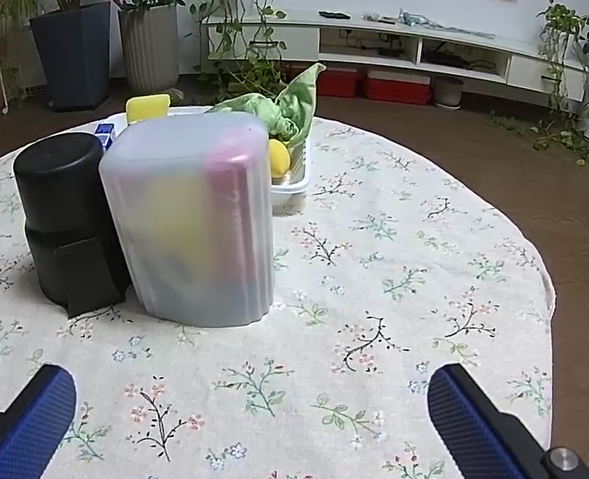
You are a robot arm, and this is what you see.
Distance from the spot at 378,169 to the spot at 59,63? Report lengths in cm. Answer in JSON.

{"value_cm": 193.2}

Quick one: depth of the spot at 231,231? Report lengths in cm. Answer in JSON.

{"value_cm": 25.3}

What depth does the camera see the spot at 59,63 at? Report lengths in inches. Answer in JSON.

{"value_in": 68.9}

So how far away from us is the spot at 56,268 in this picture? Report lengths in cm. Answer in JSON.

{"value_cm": 27.1}

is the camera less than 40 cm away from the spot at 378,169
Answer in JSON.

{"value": false}

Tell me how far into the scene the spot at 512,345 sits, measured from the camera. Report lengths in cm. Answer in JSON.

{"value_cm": 28.8}

